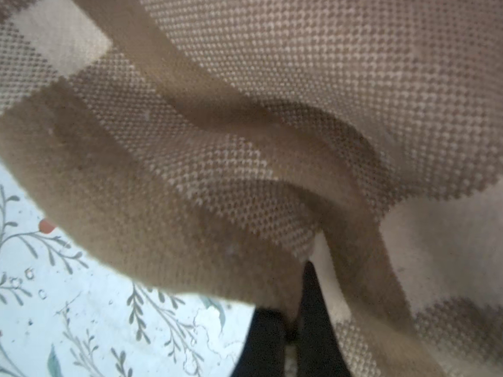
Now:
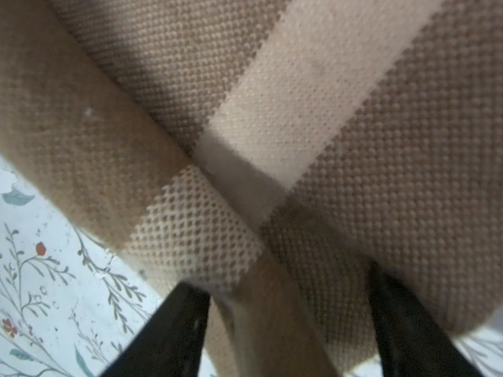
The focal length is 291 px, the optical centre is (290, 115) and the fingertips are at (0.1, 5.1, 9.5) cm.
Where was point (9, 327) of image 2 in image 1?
out of view
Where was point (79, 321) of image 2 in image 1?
[72, 318]
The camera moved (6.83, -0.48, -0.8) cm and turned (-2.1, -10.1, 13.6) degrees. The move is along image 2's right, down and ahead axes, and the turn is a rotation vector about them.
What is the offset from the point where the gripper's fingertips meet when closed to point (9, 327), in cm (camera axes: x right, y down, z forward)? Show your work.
Match in image 1: out of view, so can't triangulate
Estimated depth ≈ 20.9 cm
Right of the camera ≈ -20.3 cm
Down from the camera ≈ 14.3 cm
From the fingertips = (right, down, depth) − fingertips = (-20.3, 14.3, 20.9) − (0.1, 5.1, 9.5) = (-20.4, 9.2, 11.4) cm
Is that point where the fingertips would close? no
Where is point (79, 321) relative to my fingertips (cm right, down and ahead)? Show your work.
Match in image 1: (72, 318)
Lens distortion: small
Without the rotation = (72, 318) rotated by (2.1, 10.1, -13.6) degrees = (191, 320)
Disparity in x = 191 − 79 = 112 px
Pixels from centre = 191 − 290 = -99 px
Depth = (focal length × move right − pixels from centre × move ahead) ÷ disparity = (291 × 6.83 − (-99) × (-0.8)) ÷ 112 = (1987.53 − 79.2) ÷ 112 = 1908.33 ÷ 112 = 17.0 cm
Right of the camera ≈ -12.3 cm
Down from the camera ≈ 11.2 cm
From the fingertips = (right, down, depth) − fingertips = (-12.3, 11.2, 17.0) − (0.1, 5.1, 9.5) = (-12.4, 6.1, 7.5) cm
Is that point where the fingertips would close? no
